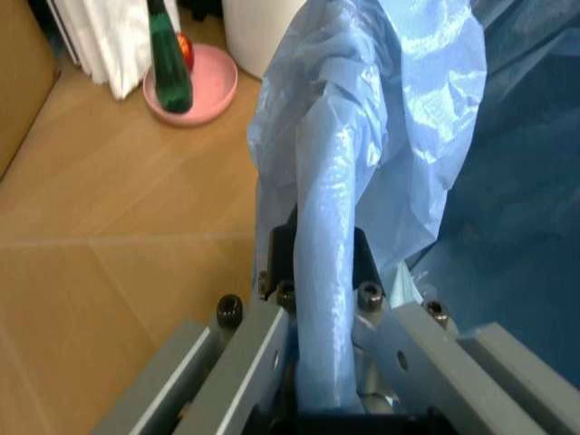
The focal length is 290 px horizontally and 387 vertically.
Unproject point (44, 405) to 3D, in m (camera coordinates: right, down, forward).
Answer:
(-0.321, 0.186, 0.386)

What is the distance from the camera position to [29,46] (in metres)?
0.59

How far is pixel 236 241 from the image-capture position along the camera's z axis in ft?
1.68

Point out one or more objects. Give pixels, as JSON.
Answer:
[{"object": "blue liner", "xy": [348, 207]}]

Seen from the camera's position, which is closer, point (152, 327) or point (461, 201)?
point (461, 201)

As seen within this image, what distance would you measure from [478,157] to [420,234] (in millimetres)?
95

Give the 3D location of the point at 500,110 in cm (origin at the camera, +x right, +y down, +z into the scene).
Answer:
(13.3, -5.1, 17.9)

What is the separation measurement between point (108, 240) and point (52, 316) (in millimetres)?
114

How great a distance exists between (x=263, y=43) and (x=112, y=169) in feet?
1.23

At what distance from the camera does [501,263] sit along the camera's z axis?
21.3cm

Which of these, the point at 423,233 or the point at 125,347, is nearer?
the point at 423,233

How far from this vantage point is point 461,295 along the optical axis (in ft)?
0.78

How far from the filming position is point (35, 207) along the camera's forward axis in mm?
523

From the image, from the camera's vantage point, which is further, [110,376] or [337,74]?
[110,376]

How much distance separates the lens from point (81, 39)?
0.61 metres

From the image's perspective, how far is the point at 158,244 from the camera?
502 millimetres

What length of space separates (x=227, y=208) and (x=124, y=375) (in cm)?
25.4

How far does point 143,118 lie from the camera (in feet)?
2.10
